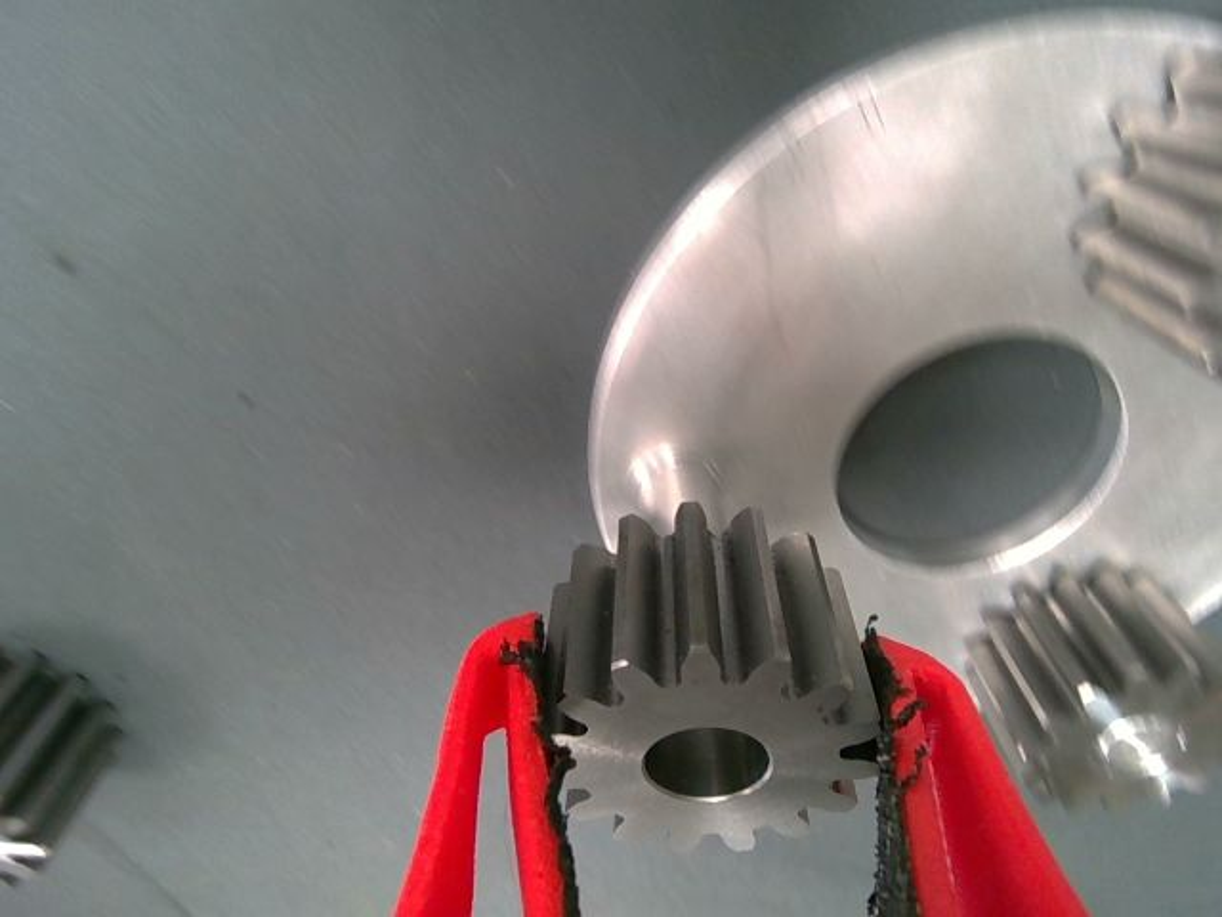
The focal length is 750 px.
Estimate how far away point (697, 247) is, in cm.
11.4
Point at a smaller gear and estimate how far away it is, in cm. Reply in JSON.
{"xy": [711, 692], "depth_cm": 8.0}
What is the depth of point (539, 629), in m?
0.09
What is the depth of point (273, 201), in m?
0.11
